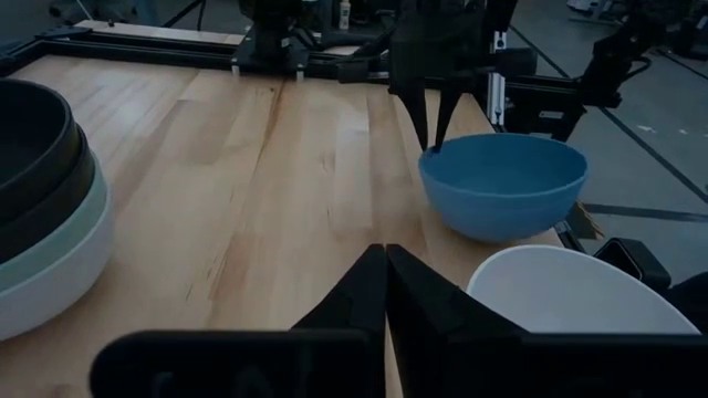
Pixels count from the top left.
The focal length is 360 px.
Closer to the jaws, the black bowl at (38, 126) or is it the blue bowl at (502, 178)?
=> Checking the black bowl at (38, 126) against the blue bowl at (502, 178), the one nearer my gripper is the black bowl.
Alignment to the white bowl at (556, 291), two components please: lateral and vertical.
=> The gripper is lined up with the white bowl at (556, 291) once it moves 14.0 centimeters right and 9.8 centimeters down.
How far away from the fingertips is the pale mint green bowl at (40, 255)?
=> The distance from the fingertips to the pale mint green bowl at (40, 255) is 21.1 centimeters.
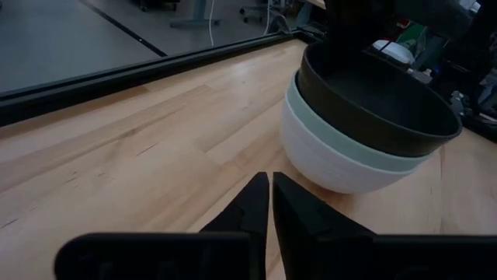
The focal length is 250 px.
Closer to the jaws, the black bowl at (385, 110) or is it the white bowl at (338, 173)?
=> Checking the black bowl at (385, 110) against the white bowl at (338, 173), the one nearer my gripper is the white bowl.
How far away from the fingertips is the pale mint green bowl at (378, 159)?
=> The distance from the fingertips to the pale mint green bowl at (378, 159) is 12.3 centimeters.
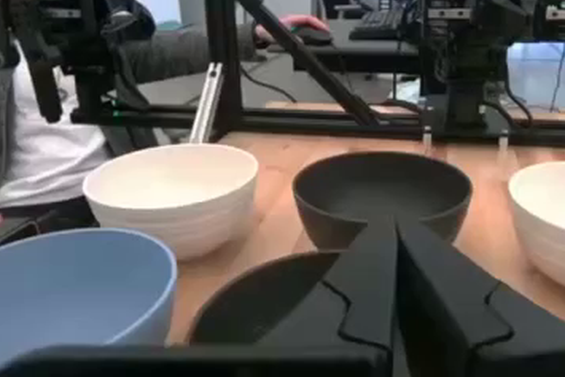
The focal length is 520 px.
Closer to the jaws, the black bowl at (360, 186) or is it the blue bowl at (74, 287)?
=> Checking the black bowl at (360, 186) against the blue bowl at (74, 287), the one nearer my gripper is the blue bowl.
